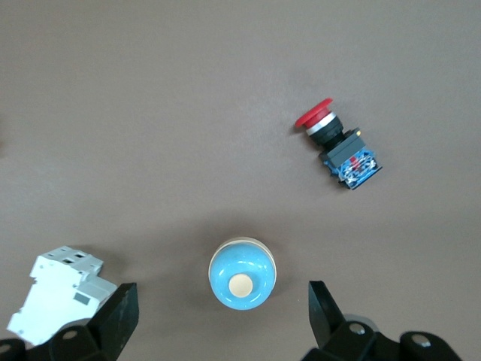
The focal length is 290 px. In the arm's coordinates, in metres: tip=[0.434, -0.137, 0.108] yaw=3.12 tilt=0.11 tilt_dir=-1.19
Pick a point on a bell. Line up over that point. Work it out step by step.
Bell: pixel (243, 272)
Spot straight below the gripper: (233, 247)
Error right in the picture ≈ 0.008 m
Error up in the picture ≈ -0.019 m
Picture right, in the arm's axes = (cos(yaw), sin(yaw)) = (cos(3.12), sin(3.12)) = (-1.000, 0.022)
Picture up, in the arm's axes = (-sin(yaw), cos(yaw)) = (-0.022, -1.000)
Move = error right * picture right + error up * picture up = 0.008 * (-1.000, 0.022) + (-0.019) * (-0.022, -1.000) = (-0.008, 0.019) m
Target = tip + move = (0.434, -0.137) + (-0.008, 0.019) = (0.426, -0.118) m
Distance to move = sqrt((-0.008)^2 + 0.019^2) = 0.021 m
Lined up to begin with (within 0.02 m)? 0.021 >= 0.02, so no
